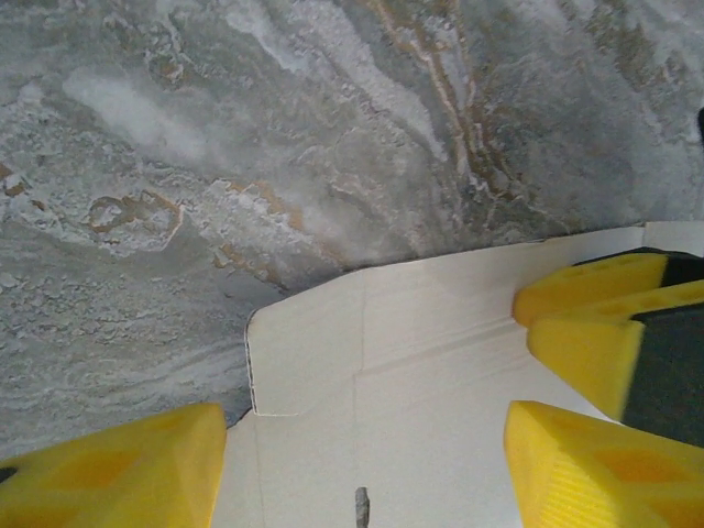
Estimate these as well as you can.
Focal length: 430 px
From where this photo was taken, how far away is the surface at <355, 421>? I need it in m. 0.161 m
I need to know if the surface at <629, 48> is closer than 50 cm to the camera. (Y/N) Y
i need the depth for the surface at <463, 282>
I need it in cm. 17.7 cm
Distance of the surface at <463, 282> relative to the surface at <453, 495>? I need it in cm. 10.3 cm
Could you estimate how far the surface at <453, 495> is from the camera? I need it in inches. 7.9 in
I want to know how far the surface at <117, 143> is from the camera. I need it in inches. 4.2 in
